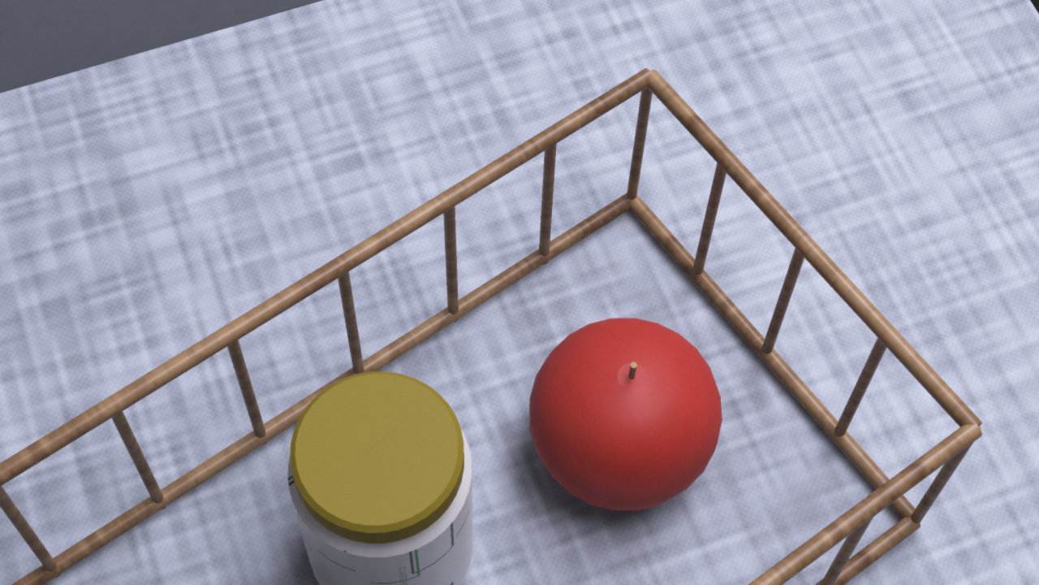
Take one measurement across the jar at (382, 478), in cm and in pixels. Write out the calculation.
True size ≈ 6.6 cm
Endpoints: (287, 478), (472, 478)
Size in pixels = 472 − 287 = 185 px
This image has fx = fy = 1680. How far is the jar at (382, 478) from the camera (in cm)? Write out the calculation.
Depth = focal length × true size / size in pixels = 1680 × 6.6 / 185 = 59.9 cm
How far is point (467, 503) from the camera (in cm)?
60.8
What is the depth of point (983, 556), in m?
0.681
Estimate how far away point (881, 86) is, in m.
0.788
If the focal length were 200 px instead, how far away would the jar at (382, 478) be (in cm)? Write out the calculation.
Depth = focal length × true size / size in pixels = 200 × 6.6 / 185 = 7.1 cm
